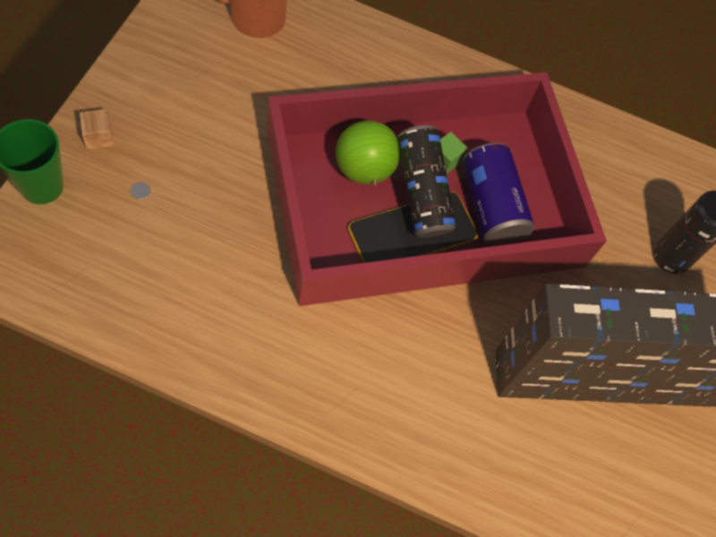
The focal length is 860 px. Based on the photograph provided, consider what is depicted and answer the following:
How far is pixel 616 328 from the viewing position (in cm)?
86.5

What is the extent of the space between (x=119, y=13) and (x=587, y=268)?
165.9 centimetres

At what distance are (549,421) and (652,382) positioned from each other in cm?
12.9

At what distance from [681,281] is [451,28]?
1.475 m

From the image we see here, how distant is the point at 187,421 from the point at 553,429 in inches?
40.71

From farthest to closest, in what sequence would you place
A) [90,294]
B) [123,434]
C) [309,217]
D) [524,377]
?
1. [123,434]
2. [309,217]
3. [90,294]
4. [524,377]

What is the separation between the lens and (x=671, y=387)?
99.3 centimetres

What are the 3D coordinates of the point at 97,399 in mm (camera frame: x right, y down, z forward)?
(-562, 283, 1849)

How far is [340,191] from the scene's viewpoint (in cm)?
112.7

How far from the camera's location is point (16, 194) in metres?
1.073

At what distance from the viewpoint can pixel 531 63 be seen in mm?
2401

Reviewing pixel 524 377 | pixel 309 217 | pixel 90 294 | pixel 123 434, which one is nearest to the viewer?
pixel 524 377

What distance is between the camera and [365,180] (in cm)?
109.6

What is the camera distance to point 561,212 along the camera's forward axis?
3.757 ft

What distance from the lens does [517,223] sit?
1.063 m

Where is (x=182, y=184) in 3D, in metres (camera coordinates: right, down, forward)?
(-0.227, -0.108, 1.107)

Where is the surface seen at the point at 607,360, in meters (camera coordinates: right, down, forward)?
(0.265, 0.097, 0.911)

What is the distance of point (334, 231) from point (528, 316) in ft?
0.958

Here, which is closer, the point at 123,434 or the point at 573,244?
the point at 573,244

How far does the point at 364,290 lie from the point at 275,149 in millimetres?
216

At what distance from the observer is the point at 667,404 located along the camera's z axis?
3.442 ft

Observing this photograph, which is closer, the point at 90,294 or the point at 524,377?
the point at 524,377
